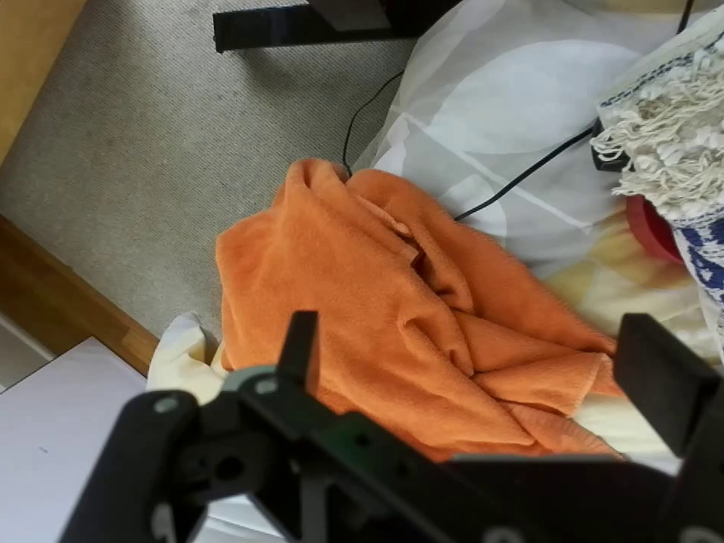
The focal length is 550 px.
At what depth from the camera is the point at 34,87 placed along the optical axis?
126.0 cm

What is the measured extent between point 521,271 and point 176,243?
3.352 ft

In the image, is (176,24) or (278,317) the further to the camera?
(176,24)

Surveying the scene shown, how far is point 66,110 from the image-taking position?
4.239ft

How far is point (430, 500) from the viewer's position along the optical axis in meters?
0.076

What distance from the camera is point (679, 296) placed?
512 millimetres

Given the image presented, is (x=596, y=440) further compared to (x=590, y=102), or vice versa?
(x=596, y=440)

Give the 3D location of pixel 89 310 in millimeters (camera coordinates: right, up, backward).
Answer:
(-713, -102, -1447)

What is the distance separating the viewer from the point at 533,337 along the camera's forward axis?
21.25 inches

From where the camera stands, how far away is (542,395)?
0.546 meters

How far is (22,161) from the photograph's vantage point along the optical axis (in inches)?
53.19

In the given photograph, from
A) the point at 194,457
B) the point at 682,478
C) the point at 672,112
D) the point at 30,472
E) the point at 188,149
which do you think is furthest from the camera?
the point at 188,149

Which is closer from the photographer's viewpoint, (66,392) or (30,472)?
(30,472)

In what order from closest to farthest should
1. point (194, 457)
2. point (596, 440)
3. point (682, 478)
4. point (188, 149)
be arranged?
point (682, 478), point (194, 457), point (596, 440), point (188, 149)

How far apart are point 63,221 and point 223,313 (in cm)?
98.6

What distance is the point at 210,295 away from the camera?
1376 millimetres

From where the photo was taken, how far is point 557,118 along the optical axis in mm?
493

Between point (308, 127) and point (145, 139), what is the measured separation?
0.391 meters

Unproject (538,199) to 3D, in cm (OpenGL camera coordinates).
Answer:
(16.3, 6.7, -51.4)

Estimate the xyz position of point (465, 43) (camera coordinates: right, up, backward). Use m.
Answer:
(0.098, 0.216, -0.525)

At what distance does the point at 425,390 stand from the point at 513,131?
0.842ft

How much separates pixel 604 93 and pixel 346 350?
1.001ft

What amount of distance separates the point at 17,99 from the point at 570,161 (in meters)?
1.248
